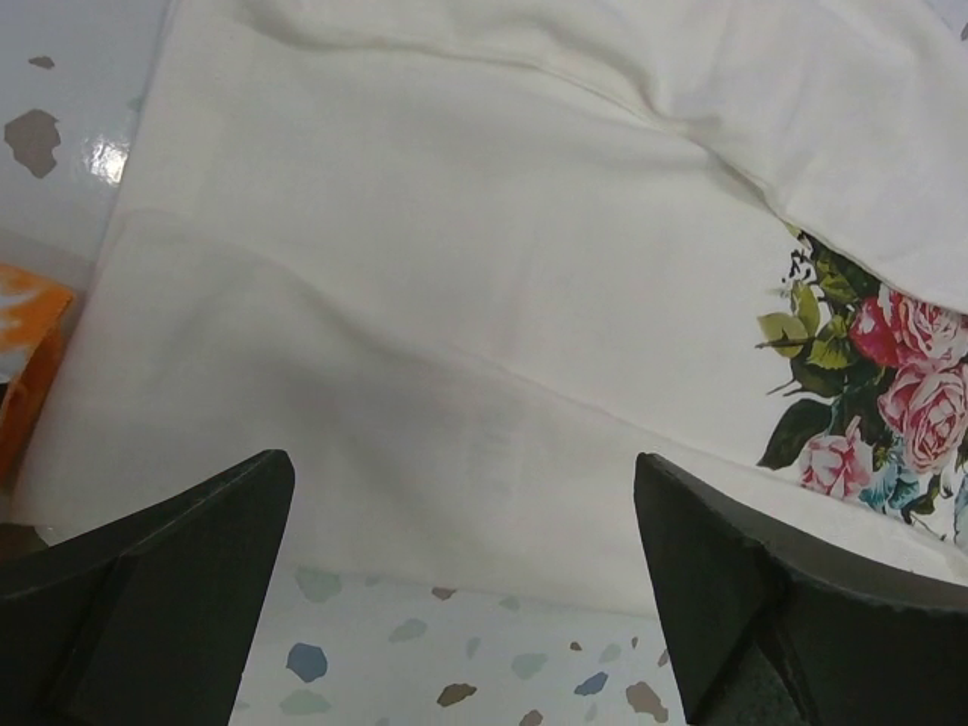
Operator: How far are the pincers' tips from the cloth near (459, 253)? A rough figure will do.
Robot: That's about 8 centimetres.
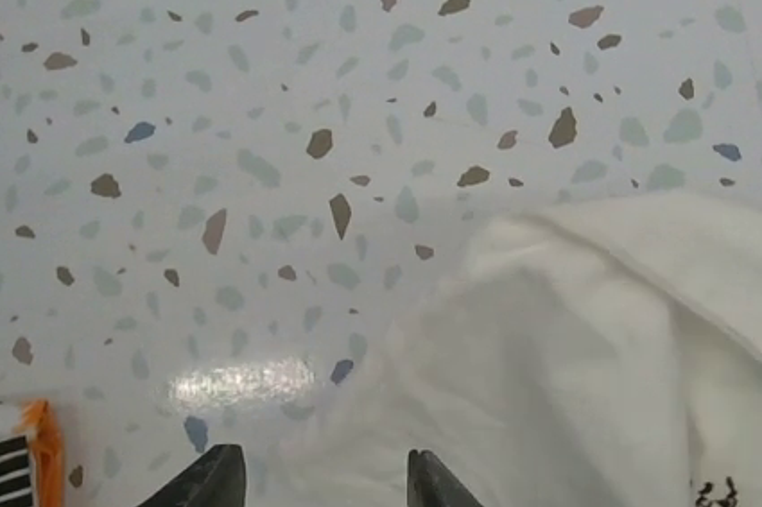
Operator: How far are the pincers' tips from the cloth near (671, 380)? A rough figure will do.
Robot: That's about 20 centimetres.
